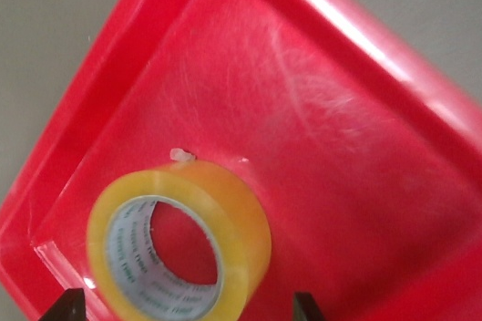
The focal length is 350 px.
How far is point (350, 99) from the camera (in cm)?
19.6
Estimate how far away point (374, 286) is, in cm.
20.8
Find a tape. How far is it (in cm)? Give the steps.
Location: (175, 313)
Edge pixels: (96, 200), (253, 294)
Size in the image = √((253 − 96)² + (294 − 200)²) = 183 px
True size ≈ 11.2 cm
Distance from the camera = focal length × true size / size in the image = 350 × 11.2 / 183 = 21.4 cm
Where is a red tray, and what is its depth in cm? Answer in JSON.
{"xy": [232, 57], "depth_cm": 22.0}
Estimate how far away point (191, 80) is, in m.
0.234
